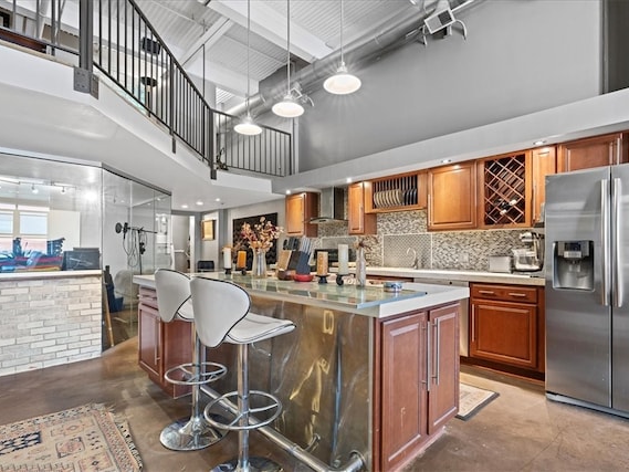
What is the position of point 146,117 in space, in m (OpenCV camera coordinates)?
(-1.59, -1.12, 3.23)

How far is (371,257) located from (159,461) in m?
4.02

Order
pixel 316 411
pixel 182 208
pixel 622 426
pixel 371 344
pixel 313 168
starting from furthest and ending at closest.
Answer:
pixel 182 208 > pixel 313 168 > pixel 622 426 > pixel 316 411 > pixel 371 344

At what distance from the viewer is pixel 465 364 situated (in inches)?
148

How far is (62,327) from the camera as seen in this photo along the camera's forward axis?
388 centimetres

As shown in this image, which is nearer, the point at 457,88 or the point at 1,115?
the point at 1,115

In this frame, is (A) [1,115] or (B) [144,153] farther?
(B) [144,153]

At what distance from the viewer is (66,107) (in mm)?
2472

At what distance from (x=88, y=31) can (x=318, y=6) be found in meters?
3.27

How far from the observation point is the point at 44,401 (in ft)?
9.46

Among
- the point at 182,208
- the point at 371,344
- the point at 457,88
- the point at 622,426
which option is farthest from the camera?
the point at 182,208

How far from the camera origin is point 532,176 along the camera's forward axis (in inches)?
140

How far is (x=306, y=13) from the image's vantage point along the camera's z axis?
4870mm

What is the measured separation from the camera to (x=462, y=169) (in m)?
4.11

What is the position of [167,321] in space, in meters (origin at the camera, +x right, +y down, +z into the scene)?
(-1.04, 0.60, 2.43)

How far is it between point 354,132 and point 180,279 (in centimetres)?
433

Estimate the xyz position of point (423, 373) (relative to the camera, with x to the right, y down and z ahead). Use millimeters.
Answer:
(646, 810, 2039)

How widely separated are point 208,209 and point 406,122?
5.56 metres

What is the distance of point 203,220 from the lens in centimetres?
940

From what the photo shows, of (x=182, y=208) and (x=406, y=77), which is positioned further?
(x=182, y=208)

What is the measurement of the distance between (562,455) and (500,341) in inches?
53.5

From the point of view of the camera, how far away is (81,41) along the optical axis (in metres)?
2.42

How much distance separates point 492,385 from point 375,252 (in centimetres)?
257
